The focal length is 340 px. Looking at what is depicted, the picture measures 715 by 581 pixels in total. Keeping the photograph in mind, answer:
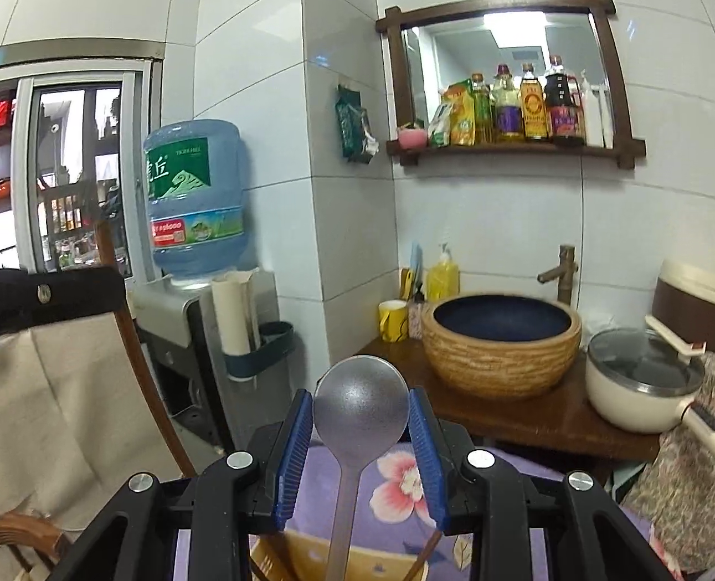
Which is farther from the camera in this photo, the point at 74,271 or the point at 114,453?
the point at 114,453

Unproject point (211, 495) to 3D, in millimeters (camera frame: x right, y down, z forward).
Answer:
(-32, 44, 59)

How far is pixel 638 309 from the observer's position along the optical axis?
735 mm

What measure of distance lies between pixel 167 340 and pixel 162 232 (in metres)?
0.268

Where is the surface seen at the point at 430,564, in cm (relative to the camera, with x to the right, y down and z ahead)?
(8.9, 33.3, 31.0)

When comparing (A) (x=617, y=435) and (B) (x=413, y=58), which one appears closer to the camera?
(A) (x=617, y=435)

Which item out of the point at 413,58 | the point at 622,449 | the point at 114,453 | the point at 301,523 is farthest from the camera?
the point at 413,58

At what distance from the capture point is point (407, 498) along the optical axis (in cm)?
42.4

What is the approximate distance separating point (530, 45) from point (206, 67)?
1.004m

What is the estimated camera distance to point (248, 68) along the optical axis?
763 millimetres

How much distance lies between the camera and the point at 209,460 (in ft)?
2.678

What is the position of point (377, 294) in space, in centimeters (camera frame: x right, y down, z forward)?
(6.2, 1.3, 102.8)

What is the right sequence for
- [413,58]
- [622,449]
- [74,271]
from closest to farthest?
1. [74,271]
2. [622,449]
3. [413,58]

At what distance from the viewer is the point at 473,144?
0.818m

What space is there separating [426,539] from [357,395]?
37.5 centimetres

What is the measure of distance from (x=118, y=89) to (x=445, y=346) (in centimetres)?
118.9

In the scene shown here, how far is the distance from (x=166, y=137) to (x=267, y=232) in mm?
366

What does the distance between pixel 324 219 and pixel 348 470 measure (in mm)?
737

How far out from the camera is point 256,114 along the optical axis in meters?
0.787

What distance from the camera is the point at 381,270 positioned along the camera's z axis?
104.1cm

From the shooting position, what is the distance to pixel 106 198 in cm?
82.9

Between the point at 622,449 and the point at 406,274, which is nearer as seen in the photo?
the point at 622,449

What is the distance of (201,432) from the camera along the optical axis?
841mm
